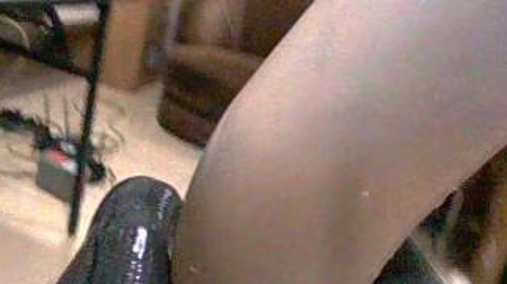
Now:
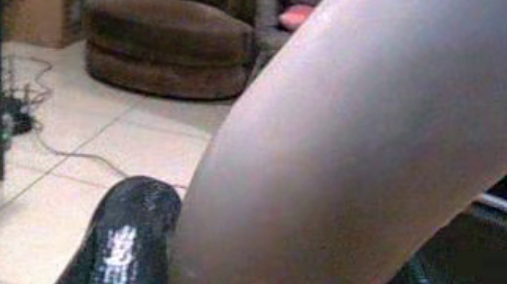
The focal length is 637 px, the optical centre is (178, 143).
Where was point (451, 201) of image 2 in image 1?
on the gripper
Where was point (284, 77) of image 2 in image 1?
moved
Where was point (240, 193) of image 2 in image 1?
moved
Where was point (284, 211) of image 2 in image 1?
moved
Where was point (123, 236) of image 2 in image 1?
on the gripper
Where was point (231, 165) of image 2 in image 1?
moved
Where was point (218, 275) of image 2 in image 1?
on the gripper
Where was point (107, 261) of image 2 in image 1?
on the gripper
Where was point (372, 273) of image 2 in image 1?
on the gripper
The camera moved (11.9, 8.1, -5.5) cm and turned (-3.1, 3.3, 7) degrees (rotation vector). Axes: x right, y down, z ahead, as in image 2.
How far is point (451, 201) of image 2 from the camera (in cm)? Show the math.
Same point in image 1: it moves with the camera, so can't triangulate
Depth: about 6.0 cm
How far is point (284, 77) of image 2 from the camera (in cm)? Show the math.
Same point in image 1: it moved, so can't triangulate
Depth: about 6.0 cm
